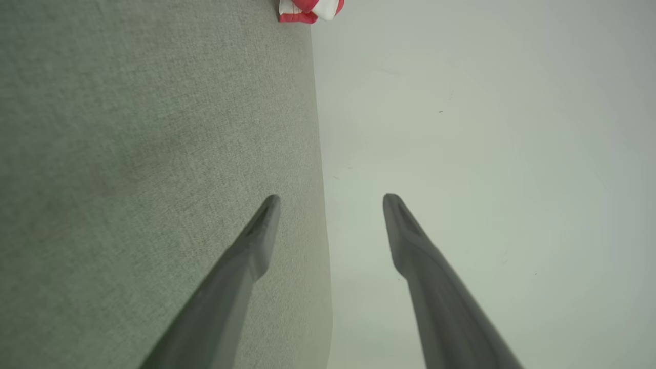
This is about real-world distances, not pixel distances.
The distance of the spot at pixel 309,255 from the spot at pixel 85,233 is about 31 cm.
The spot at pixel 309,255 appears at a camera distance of 39 cm.
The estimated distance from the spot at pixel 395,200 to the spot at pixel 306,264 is 30 cm.
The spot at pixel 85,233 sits 10 cm from the camera.
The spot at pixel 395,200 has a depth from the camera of 10 cm.
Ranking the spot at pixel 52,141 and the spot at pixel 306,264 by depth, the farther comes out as the spot at pixel 306,264.
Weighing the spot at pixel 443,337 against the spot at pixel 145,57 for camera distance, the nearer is the spot at pixel 443,337.
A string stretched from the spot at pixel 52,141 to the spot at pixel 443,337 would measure 14 cm.
